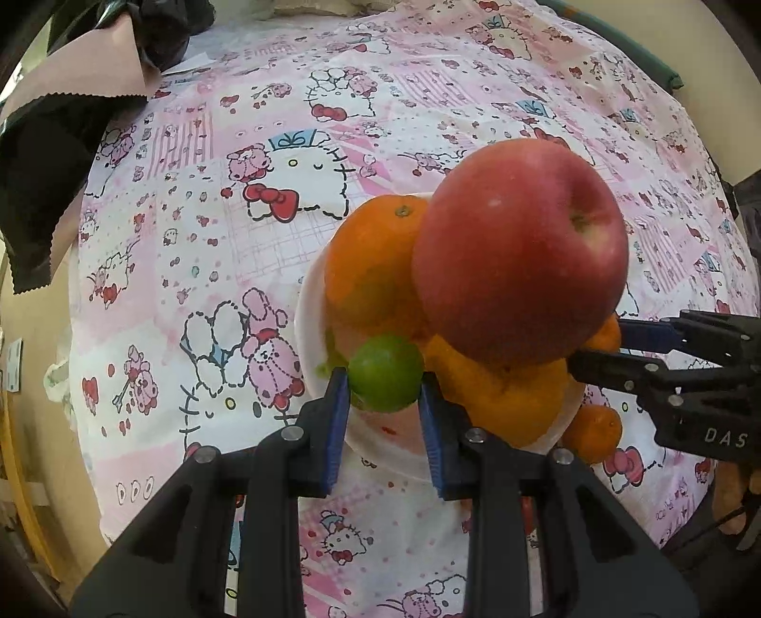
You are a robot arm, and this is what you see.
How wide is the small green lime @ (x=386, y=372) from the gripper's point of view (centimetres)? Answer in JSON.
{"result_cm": 2.9}

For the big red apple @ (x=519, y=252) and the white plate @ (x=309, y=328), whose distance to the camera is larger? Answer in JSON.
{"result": "white plate"}

